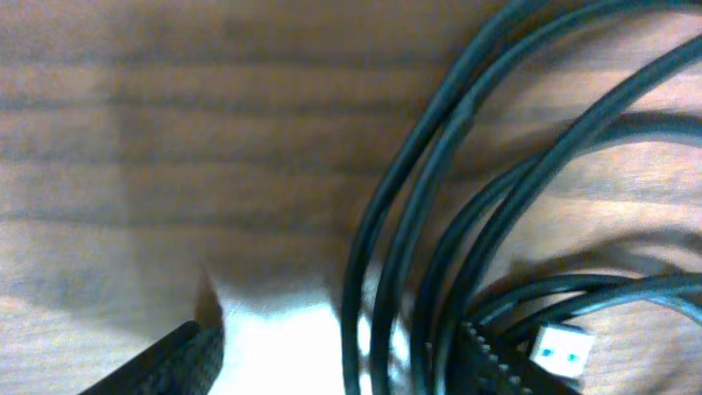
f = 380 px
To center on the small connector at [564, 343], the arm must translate right.
